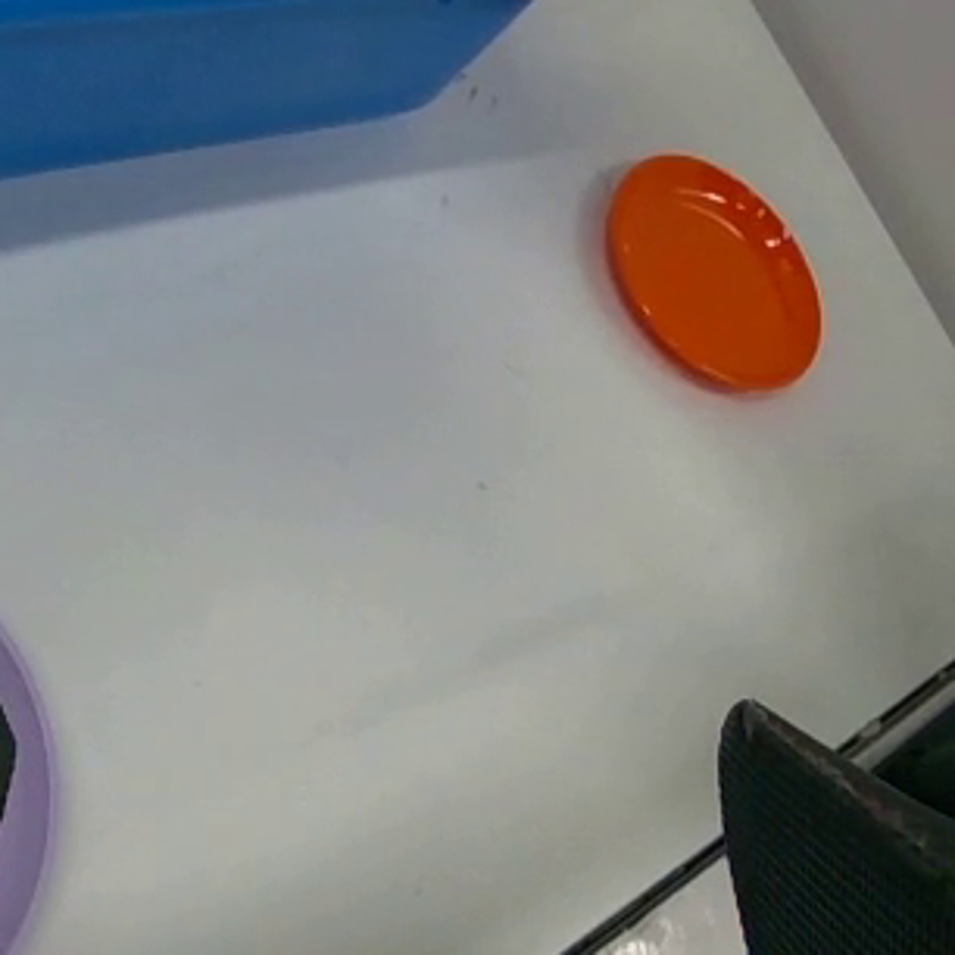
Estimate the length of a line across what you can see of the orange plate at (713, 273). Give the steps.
Real span ≈ 14.8 cm
Opposite edges: (622, 184), (807, 369)
Span in pixels = √((807 - 622)² + (369 - 184)²) = 262 px
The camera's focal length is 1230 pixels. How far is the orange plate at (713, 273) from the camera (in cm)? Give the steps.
Distance = focal length × real span / span in pixels = 1230 × 14.8 / 262 = 69.5 cm
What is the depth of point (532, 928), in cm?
50.4
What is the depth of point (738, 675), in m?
0.609
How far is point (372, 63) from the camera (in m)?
0.537
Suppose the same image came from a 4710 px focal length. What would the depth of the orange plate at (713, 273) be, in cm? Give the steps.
Distance = focal length × real span / span in pixels = 4710 × 14.8 / 262 = 266.1 cm
